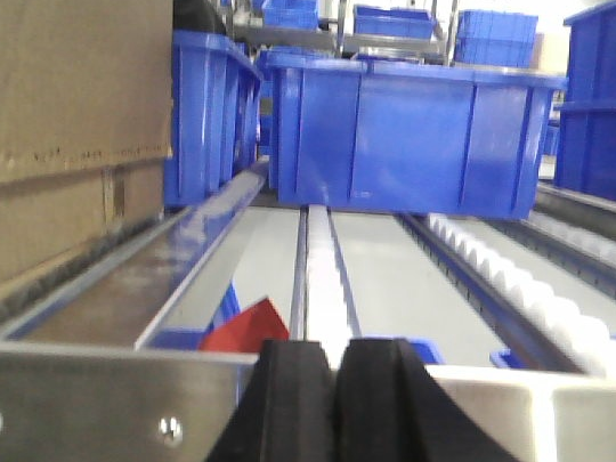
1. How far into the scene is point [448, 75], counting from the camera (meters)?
roughly 0.655 m
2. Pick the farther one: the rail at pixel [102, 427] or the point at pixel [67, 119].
the point at pixel [67, 119]
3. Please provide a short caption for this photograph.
Gripper facing metal rails and containers
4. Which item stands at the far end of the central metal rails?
A blue bin
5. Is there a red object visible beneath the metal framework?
Yes, a red object is visible beneath the metal framework.
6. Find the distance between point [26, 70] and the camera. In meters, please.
roughly 0.289 m
